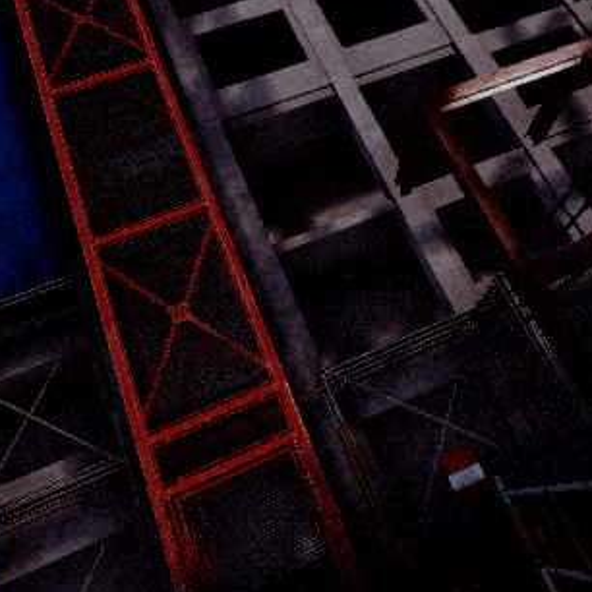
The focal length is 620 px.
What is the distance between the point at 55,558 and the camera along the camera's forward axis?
45.2ft

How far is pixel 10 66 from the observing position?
1532 cm

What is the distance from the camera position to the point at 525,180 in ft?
59.5

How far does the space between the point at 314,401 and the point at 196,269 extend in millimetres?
4203

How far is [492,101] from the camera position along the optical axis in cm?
1677

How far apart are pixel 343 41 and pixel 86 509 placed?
1663 centimetres

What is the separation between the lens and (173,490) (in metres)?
11.1

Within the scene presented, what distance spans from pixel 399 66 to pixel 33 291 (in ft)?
38.0

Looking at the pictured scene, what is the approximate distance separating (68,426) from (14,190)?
735 cm

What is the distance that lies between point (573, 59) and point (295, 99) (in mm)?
7602

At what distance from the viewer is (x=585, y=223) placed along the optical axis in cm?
1545

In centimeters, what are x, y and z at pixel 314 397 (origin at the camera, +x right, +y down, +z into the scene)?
(46, 213, 1438)

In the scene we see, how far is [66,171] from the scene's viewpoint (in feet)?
42.9

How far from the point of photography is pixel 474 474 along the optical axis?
1043 centimetres

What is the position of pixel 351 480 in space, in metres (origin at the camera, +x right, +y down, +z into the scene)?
(1.22, 3.75, 13.84)

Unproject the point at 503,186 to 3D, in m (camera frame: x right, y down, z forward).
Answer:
(6.23, -3.33, 17.85)

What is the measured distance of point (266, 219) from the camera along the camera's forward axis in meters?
20.3

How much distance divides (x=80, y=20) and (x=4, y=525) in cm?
1120
